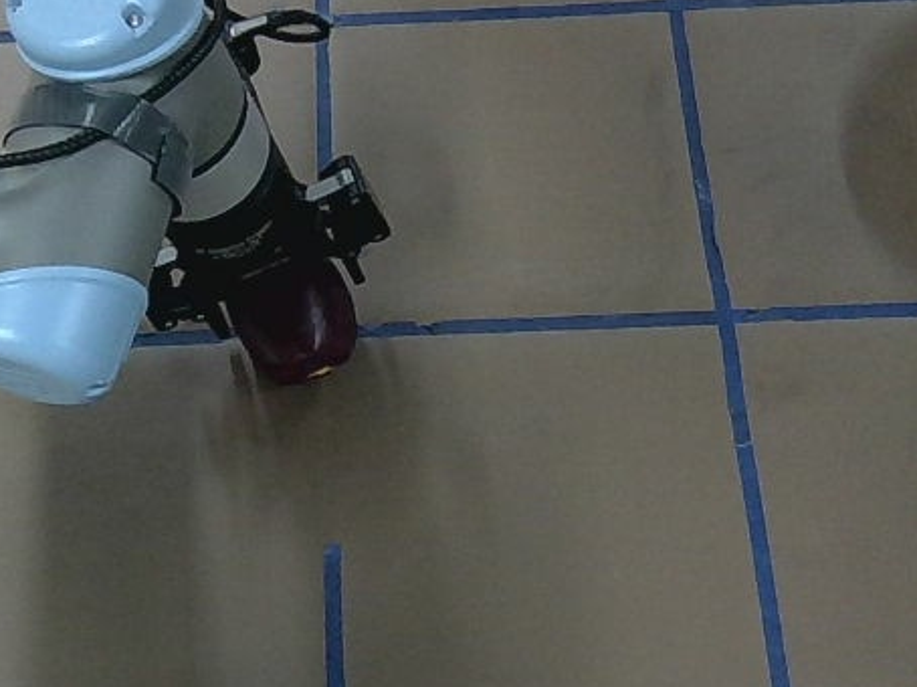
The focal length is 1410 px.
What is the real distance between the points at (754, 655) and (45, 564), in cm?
40.9
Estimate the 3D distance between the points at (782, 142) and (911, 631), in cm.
32.3
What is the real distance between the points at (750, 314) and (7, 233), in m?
0.507
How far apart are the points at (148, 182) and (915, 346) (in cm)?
52.7
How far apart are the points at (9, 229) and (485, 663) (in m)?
0.394
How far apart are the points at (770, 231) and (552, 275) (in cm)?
14.3
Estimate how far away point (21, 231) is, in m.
0.555
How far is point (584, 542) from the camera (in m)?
0.823
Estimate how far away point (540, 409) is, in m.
0.857
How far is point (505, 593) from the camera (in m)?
0.810
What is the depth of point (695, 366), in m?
0.863
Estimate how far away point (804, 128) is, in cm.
92.9
